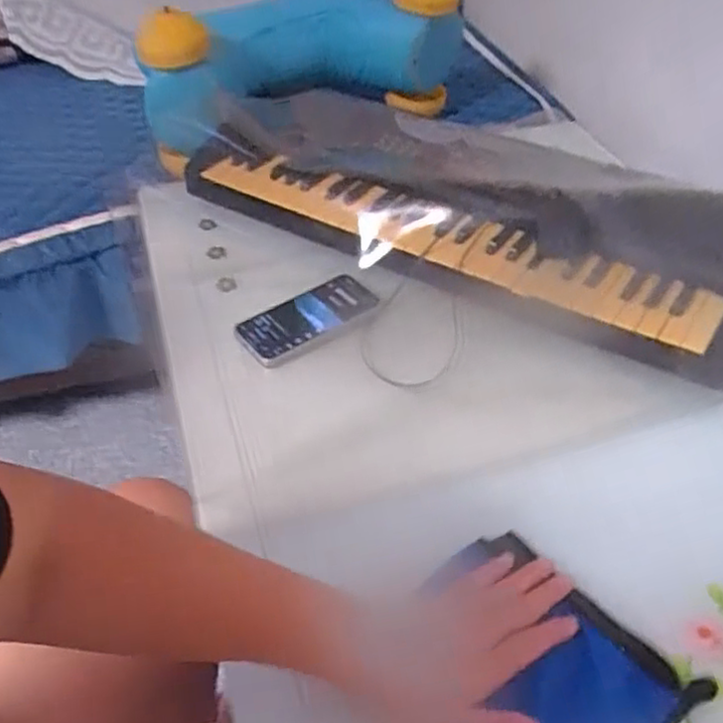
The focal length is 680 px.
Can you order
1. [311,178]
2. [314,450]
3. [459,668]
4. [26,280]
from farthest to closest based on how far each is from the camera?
[26,280] > [311,178] > [314,450] > [459,668]

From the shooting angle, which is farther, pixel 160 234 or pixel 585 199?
pixel 160 234

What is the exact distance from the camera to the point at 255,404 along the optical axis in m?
0.67

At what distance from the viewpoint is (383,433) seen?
0.64 metres

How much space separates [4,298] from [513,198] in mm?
780

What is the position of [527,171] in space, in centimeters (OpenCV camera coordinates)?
(20.1, -22.5, 88.1)

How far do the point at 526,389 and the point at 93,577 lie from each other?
0.43 m

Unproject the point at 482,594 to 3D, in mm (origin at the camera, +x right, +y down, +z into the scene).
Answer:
(90, 177, 499)

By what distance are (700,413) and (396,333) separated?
0.32 metres

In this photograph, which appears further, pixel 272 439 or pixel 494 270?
pixel 494 270

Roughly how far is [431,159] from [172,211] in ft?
1.16

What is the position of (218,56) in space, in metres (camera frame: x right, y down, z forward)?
(-0.214, -0.442, 1.072)

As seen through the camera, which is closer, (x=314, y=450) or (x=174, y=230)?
(x=314, y=450)

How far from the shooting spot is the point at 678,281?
76.7 centimetres

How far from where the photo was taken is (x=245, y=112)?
1.09m

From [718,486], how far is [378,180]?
21.82 inches

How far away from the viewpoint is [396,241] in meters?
0.83

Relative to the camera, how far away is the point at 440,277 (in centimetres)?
82.9

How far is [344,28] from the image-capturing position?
45.00 inches

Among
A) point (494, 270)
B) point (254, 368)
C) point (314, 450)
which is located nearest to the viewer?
point (314, 450)

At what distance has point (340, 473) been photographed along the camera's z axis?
615 millimetres

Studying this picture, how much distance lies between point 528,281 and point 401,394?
0.23m

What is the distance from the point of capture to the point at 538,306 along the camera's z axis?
2.547 ft
